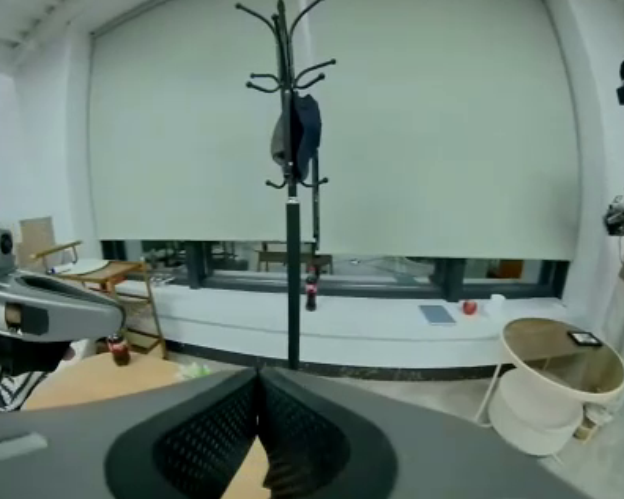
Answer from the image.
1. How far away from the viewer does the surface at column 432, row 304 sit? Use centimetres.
138 centimeters
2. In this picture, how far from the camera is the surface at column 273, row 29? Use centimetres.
65 centimeters
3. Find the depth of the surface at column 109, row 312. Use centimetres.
14 centimeters
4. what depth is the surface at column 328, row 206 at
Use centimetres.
129 centimeters
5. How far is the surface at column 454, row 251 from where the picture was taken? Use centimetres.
128 centimeters
